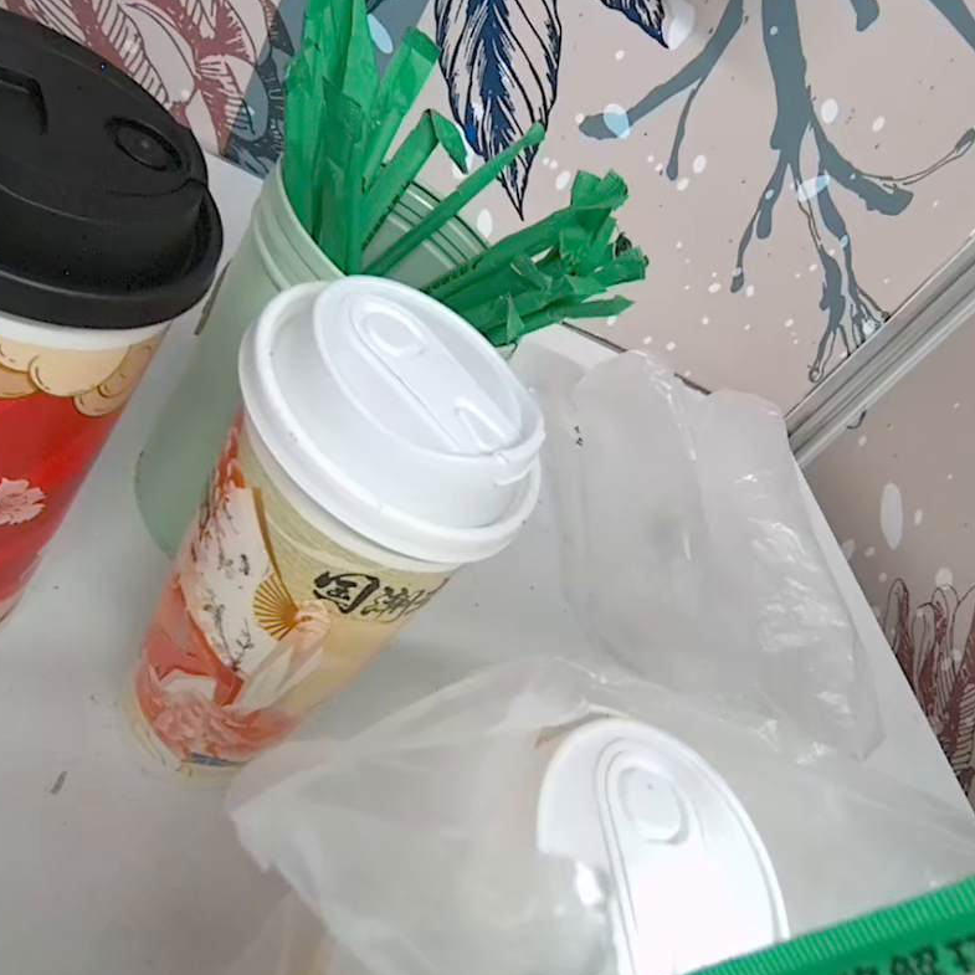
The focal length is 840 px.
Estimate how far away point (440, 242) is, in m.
0.362
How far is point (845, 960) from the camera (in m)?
0.092
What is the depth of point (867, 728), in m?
0.607
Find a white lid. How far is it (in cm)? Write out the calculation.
Pixel: (389, 410)
Edges: (255, 323), (532, 508)
Size in the image = sqrt((532 - 255)^2 + (508 - 323)^2) = 333 px
Actual size ≈ 8.6 cm
Depth = focal length * actual size / size in the image = 840 * 8.6 / 333 = 21.7 cm
